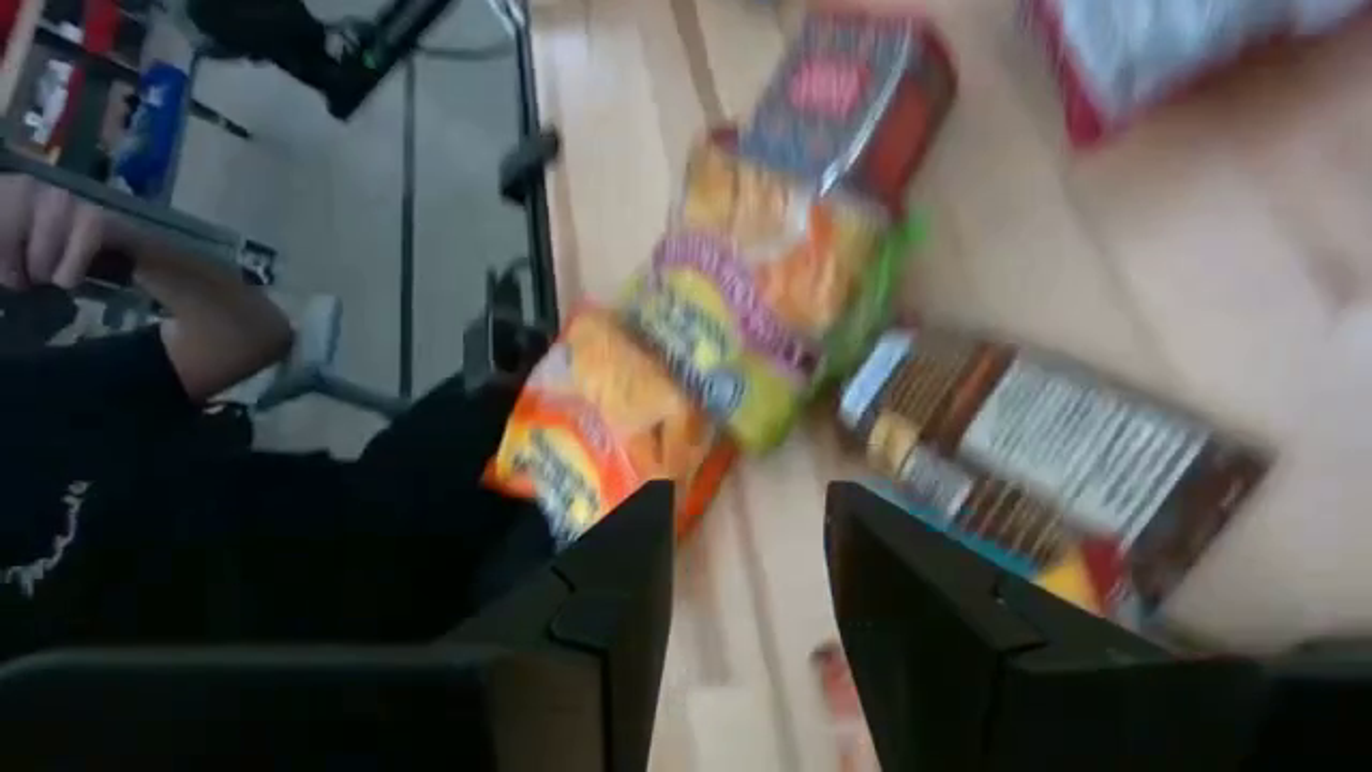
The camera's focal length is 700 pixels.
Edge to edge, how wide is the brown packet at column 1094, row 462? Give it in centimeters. 6.8cm
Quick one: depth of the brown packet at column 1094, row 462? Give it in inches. 9.2in
